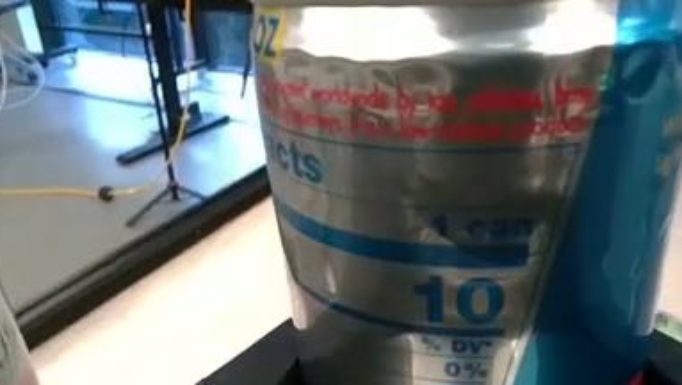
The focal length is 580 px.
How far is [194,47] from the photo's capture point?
3622mm

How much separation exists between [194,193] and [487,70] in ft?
8.08

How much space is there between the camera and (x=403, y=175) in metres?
0.05

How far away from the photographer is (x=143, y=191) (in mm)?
2482

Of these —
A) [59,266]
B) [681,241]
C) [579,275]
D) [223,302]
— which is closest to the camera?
[579,275]

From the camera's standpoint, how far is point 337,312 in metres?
0.06

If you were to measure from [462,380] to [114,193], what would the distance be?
258.9 centimetres

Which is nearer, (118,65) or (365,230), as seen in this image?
(365,230)

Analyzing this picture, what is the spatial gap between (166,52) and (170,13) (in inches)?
7.40

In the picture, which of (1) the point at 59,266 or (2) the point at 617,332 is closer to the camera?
(2) the point at 617,332

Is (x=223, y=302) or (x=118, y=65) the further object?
(x=118, y=65)

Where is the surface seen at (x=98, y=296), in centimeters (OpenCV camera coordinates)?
(-15.5, 6.7, 37.4)

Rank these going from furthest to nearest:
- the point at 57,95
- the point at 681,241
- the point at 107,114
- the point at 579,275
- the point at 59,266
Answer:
the point at 57,95 → the point at 107,114 → the point at 59,266 → the point at 681,241 → the point at 579,275

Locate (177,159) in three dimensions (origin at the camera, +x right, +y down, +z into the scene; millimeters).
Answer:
(-771, -150, 2803)

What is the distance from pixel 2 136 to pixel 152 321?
10.655 feet

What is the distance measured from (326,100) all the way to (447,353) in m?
0.03

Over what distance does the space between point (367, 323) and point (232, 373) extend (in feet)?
0.09

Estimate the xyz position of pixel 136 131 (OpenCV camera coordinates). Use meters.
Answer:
(-1.087, -0.321, 3.178)

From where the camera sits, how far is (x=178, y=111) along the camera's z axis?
286.4cm

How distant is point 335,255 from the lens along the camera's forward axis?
6.0 centimetres

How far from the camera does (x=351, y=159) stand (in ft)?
0.18

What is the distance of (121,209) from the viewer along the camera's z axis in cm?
234.8

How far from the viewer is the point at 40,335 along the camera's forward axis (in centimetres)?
34.1
